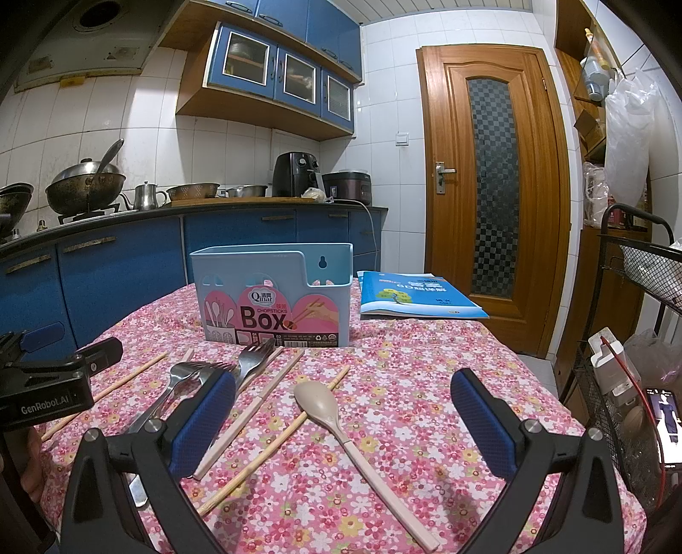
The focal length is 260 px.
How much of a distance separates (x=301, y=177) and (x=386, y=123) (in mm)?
747

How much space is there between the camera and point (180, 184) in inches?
38.89

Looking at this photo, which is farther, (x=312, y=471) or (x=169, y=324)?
(x=169, y=324)

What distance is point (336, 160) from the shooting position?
168.9 centimetres

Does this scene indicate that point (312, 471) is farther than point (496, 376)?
No

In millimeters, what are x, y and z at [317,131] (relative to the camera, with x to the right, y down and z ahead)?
(-162, -1091, 1483)

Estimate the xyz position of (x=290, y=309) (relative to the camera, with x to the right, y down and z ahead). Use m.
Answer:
(-0.054, 0.014, 0.277)

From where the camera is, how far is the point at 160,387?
0.640 ft

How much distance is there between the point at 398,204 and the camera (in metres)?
1.54

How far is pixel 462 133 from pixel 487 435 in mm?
1532

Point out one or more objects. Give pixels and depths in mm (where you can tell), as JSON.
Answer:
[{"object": "blue booklet", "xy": [418, 298], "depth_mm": 435}, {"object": "wooden door", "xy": [489, 179], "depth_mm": 1147}, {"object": "wire rack", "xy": [609, 417]}, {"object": "beige spoon", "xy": [336, 421], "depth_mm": 170}]

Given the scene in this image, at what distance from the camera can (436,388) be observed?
0.672ft

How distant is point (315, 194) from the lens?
1056mm

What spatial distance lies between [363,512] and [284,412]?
101mm

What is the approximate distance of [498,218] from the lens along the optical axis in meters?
1.19

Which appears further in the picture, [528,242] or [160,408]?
[528,242]

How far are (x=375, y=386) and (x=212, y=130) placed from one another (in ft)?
4.71

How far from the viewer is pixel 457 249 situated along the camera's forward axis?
4.339ft
